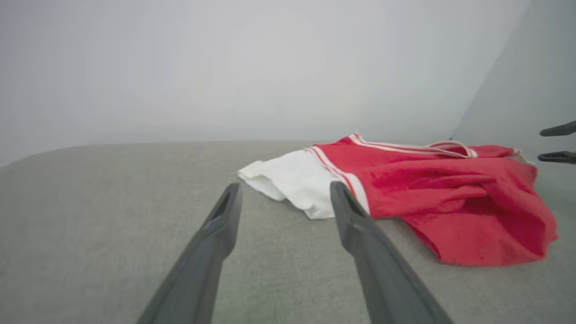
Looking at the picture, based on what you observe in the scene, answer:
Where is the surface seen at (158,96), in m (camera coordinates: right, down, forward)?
(-0.248, -0.115, 0.425)

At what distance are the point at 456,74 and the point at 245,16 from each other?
53.8 cm

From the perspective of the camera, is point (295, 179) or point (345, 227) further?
point (295, 179)

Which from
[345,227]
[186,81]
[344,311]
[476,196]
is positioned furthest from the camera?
[186,81]

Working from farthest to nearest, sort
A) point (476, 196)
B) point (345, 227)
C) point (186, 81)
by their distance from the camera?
point (186, 81)
point (476, 196)
point (345, 227)

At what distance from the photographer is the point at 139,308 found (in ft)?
0.499

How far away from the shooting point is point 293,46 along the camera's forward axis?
433 millimetres

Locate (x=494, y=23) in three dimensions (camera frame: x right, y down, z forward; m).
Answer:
(0.504, -0.322, 0.502)

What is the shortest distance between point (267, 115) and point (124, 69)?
278mm

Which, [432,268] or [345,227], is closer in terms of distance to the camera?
[345,227]

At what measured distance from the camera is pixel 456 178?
0.775 ft

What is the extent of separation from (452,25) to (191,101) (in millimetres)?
600

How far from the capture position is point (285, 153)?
1.082 ft

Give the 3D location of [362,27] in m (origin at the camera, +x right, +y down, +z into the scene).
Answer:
(0.156, -0.263, 0.443)

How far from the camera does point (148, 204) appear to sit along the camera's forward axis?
0.230 meters

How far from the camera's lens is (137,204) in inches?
9.00

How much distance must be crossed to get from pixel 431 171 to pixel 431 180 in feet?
0.036

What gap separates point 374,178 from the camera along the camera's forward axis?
255 millimetres

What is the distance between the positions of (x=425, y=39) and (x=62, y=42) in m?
0.703

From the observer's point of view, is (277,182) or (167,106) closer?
(277,182)

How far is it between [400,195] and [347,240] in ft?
0.619

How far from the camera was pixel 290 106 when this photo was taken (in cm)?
50.0

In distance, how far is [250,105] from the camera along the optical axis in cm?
47.7
